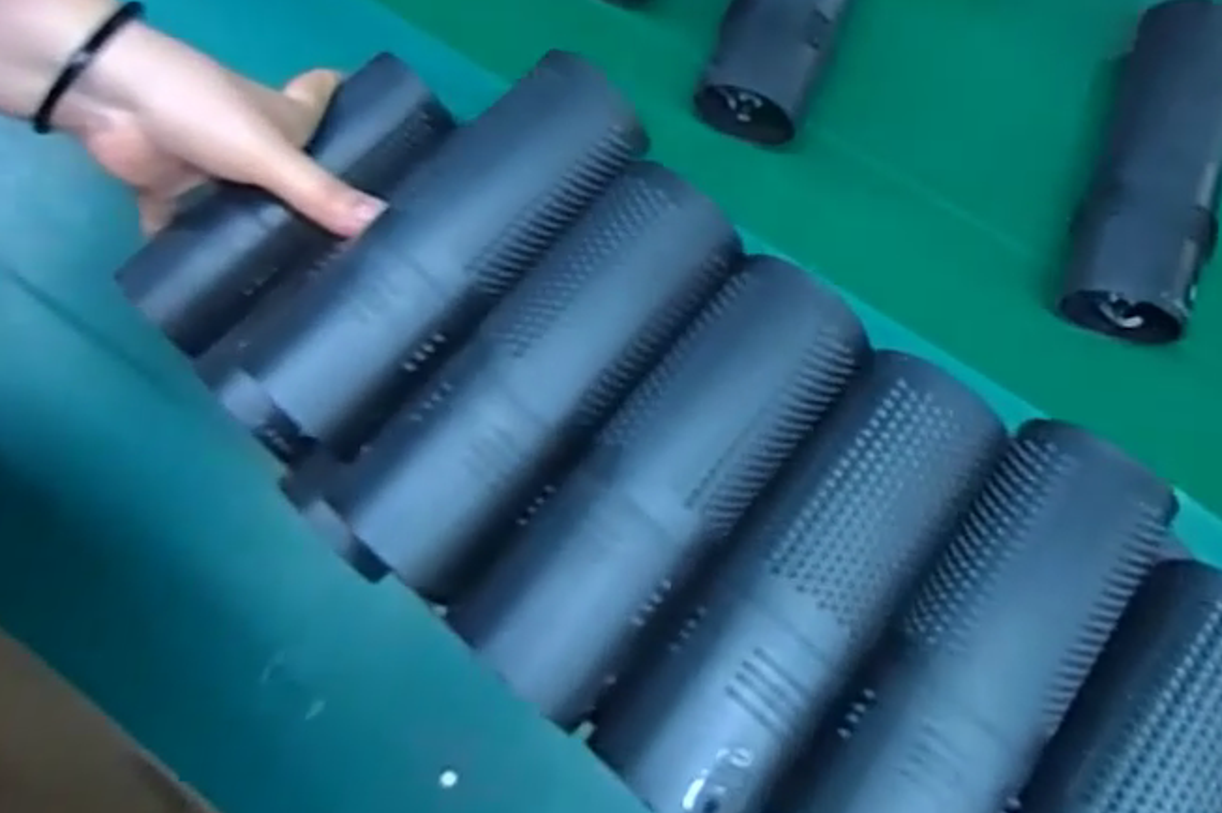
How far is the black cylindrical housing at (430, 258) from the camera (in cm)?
39.9
